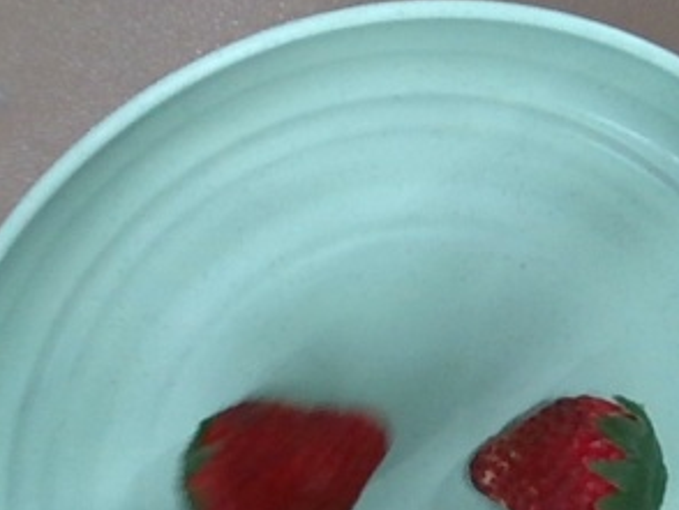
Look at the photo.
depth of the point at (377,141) 0.173 m.
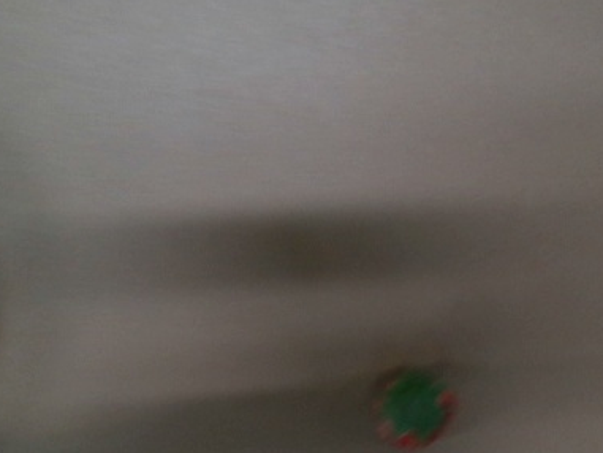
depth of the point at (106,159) 0.236 m.
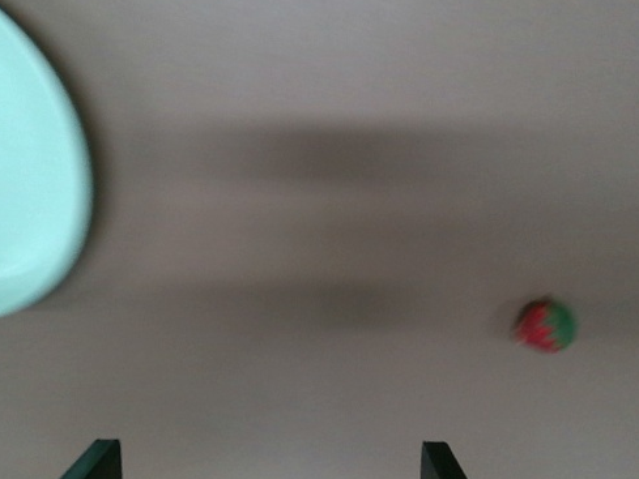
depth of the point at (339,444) 0.361 m.
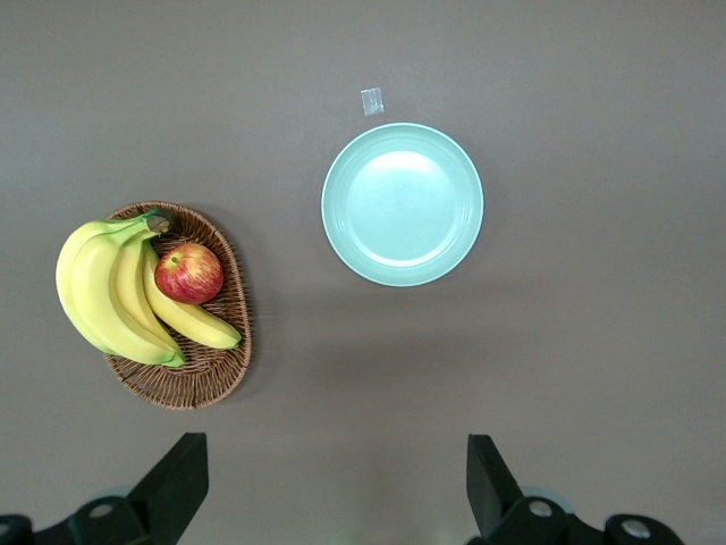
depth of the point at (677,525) 0.630 m.
